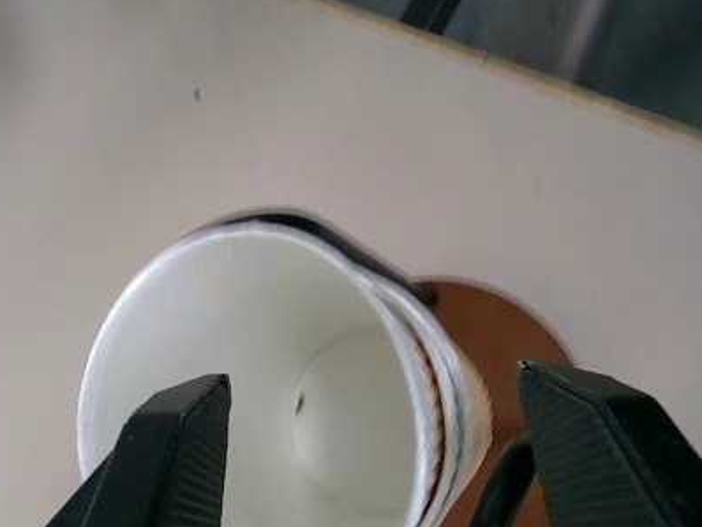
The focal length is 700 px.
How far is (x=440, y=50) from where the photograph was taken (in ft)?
0.851

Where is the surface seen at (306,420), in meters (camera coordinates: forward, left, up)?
(0.225, 0.015, -0.051)

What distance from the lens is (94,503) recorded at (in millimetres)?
66

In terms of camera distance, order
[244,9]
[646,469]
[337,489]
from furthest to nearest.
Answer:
1. [244,9]
2. [337,489]
3. [646,469]

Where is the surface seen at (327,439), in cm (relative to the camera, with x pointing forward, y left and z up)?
(22.1, 0.8, -5.7)

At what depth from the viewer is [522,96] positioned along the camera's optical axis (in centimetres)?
24.7

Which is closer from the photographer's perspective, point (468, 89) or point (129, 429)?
point (129, 429)

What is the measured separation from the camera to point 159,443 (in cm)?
7.2

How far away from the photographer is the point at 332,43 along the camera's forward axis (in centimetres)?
27.4

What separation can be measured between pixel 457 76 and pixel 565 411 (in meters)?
0.188

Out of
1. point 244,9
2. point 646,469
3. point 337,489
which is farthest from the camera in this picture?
point 244,9

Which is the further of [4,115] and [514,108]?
[4,115]

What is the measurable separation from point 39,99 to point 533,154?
0.226 metres

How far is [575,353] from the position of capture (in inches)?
8.91

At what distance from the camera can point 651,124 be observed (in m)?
0.233

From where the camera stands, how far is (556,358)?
0.227 metres

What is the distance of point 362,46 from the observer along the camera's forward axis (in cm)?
27.0

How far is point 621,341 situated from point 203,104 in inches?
7.23

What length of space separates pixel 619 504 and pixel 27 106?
325 mm

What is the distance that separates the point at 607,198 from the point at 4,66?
0.282m

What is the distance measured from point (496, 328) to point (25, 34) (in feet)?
0.866

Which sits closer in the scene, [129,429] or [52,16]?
[129,429]

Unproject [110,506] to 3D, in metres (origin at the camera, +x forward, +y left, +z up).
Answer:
(0.065, 0.024, -0.024)
